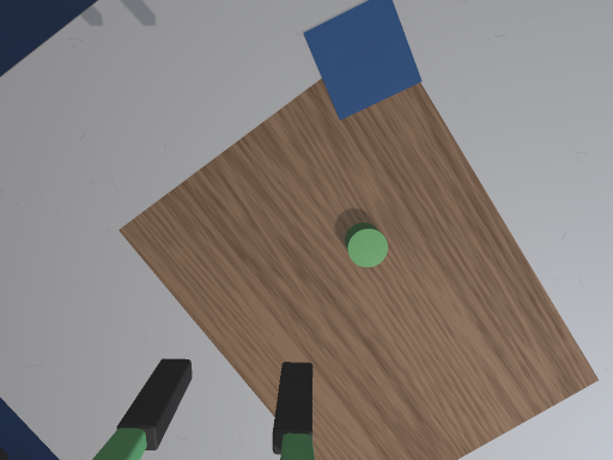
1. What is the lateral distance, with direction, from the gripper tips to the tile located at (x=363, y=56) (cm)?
7.1 centimetres to the right
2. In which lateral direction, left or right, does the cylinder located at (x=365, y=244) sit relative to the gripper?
Right
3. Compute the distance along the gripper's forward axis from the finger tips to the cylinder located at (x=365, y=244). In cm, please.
25.4 centimetres
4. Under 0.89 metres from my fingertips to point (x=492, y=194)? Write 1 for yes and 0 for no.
1
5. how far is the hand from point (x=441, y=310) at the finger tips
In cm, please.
35.5 centimetres
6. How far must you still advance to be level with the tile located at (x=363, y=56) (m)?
0.294 metres
